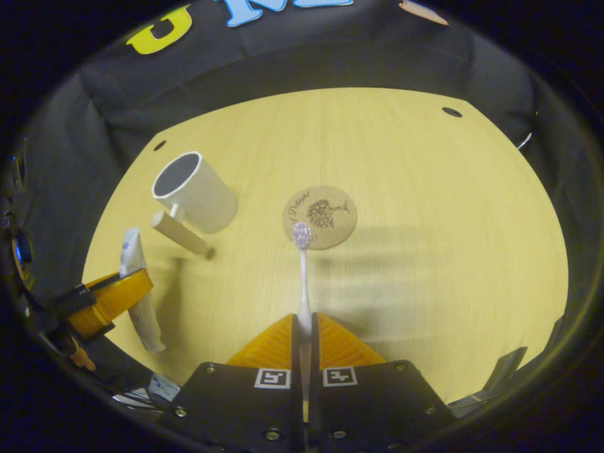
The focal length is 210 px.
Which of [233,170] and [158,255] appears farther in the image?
[233,170]

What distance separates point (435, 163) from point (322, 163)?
0.182m

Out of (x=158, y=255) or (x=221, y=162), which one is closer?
(x=158, y=255)

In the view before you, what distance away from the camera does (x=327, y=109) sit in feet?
1.255

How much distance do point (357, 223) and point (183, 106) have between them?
727mm

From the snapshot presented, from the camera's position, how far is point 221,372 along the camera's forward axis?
2.34 inches

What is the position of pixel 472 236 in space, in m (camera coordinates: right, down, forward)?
(0.214, 0.013, 0.186)

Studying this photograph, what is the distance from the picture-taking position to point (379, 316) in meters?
0.173

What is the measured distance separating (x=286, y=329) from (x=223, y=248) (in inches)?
6.50

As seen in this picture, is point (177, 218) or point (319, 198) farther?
point (319, 198)

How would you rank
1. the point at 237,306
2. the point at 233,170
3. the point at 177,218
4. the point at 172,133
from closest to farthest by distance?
the point at 177,218
the point at 237,306
the point at 233,170
the point at 172,133

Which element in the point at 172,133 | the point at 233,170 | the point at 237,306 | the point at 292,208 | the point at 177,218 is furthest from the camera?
the point at 172,133

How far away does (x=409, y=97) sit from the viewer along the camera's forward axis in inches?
14.62

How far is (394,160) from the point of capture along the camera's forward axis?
0.884ft

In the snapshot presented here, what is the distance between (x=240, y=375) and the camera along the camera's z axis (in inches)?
2.34

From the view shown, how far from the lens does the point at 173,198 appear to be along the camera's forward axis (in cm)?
17.4

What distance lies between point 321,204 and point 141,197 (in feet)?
1.438

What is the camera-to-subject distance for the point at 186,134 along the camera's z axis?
0.483m

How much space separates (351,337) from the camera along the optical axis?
0.104 metres

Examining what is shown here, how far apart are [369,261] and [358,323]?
0.076m

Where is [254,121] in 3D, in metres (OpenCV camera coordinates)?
(-0.113, -0.284, 0.413)

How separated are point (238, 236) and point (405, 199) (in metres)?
0.222

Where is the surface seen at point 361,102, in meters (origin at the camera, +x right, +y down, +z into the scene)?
(0.140, -0.334, 0.379)
